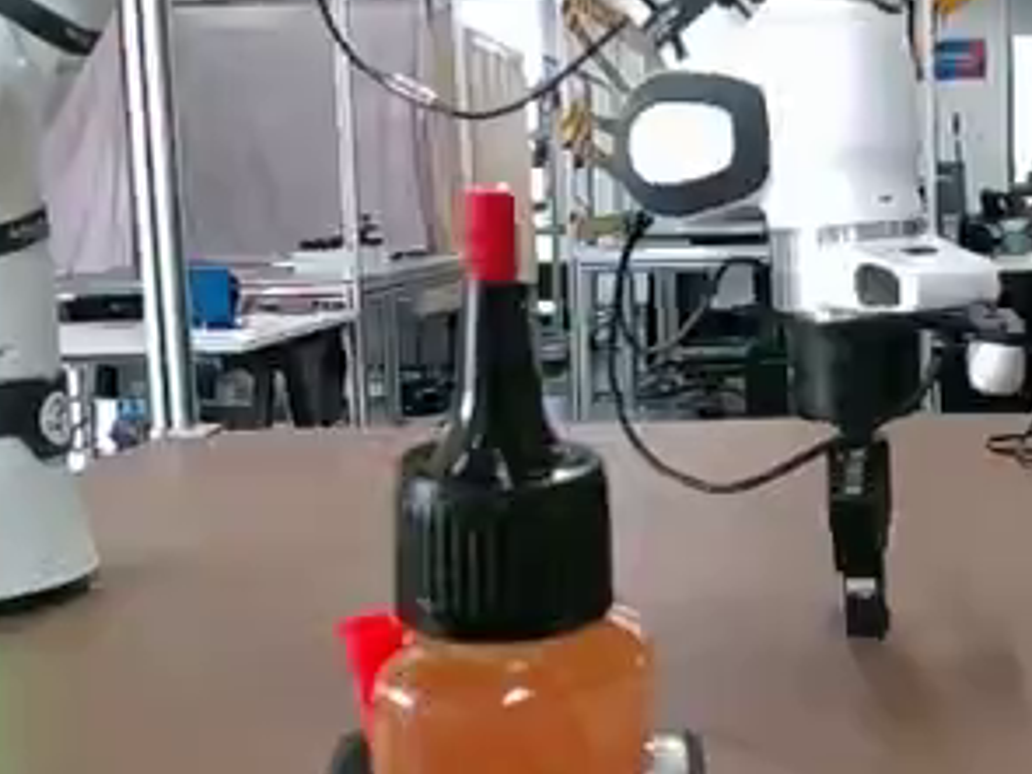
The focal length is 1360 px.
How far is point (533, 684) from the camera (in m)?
0.12
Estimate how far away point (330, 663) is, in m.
0.77
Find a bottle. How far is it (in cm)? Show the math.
Position in the image: (509, 712)
Edge pixels: (383, 668), (648, 668)
Apparent span = 648 − 383 = 265 px
Real span ≈ 2.5 cm
Distance = focal length × real span ÷ apparent span = 1360 × 2.5 ÷ 265 = 12.8 cm
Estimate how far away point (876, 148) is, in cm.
71.4
